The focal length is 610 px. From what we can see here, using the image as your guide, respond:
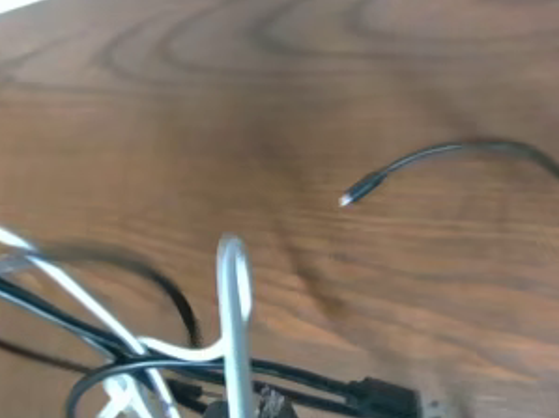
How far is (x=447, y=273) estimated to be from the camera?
1.238ft

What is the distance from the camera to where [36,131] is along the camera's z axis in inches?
26.34

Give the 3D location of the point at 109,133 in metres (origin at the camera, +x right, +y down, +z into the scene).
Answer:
(-0.169, -0.075, 0.595)

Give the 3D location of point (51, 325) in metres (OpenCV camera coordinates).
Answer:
(-0.220, 0.113, 0.565)

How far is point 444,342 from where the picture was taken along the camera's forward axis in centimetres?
36.7

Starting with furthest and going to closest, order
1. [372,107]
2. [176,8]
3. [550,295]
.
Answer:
[176,8] → [372,107] → [550,295]

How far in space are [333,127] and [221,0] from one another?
0.19m

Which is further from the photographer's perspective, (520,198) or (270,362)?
(270,362)

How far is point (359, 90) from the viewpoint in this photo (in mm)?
450

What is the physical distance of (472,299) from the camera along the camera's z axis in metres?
0.37

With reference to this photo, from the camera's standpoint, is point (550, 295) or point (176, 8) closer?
point (550, 295)

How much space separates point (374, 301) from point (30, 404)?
1.170ft

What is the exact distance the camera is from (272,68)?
0.50m

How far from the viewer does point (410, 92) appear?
16.80 inches

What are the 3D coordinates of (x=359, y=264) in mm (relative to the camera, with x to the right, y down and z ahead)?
(53, 37, 411)

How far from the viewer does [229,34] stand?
54.0cm

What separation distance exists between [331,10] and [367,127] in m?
0.11

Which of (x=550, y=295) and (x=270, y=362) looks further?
(x=270, y=362)

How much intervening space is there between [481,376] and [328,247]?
0.429 ft

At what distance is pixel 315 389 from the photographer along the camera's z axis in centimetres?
40.1

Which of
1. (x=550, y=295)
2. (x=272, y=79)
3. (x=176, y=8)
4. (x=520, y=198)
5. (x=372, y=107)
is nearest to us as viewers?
(x=550, y=295)

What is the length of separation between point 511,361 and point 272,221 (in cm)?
19.2

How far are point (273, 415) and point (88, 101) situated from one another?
0.59 m
